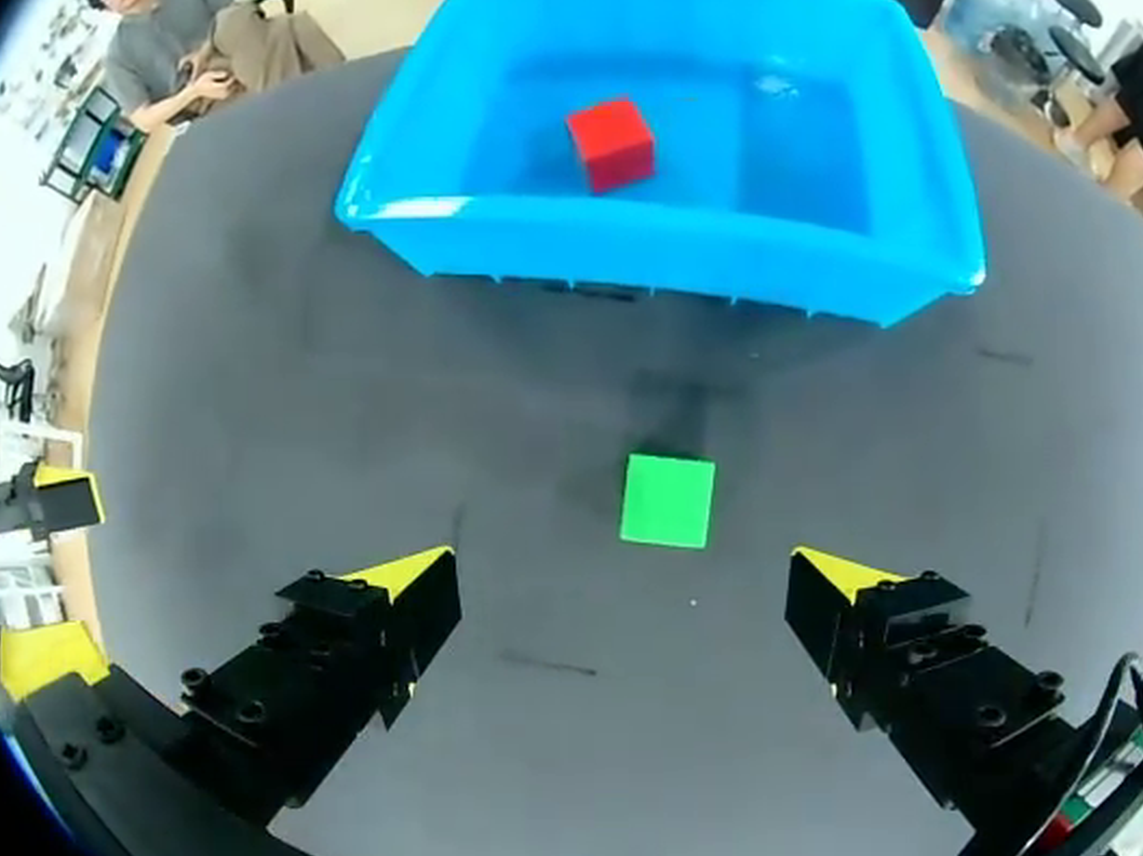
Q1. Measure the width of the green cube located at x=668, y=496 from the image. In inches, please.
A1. about 1.2 inches

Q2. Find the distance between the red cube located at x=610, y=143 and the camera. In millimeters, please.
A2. about 167 millimeters

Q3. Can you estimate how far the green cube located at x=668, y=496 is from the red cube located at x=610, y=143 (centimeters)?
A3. about 14.0 centimeters

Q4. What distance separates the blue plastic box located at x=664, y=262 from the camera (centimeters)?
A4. about 15.6 centimeters

